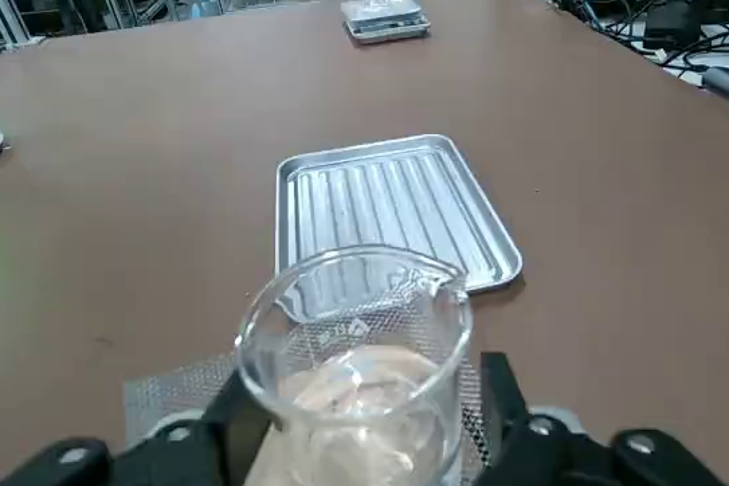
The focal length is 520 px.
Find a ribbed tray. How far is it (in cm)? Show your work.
Position in the image: (407, 192)
Edge pixels: (276, 209), (498, 215)
Size in pixels = √((498 − 276)² + (215 − 209)²) = 222 px
Real size ≈ 21.3 cm
Distance from the camera = focal length × real size ÷ size in pixels = 520 × 21.3 ÷ 222 = 49.9 cm
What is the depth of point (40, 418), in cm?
34.4
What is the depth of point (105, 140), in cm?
70.2
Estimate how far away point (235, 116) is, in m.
0.731
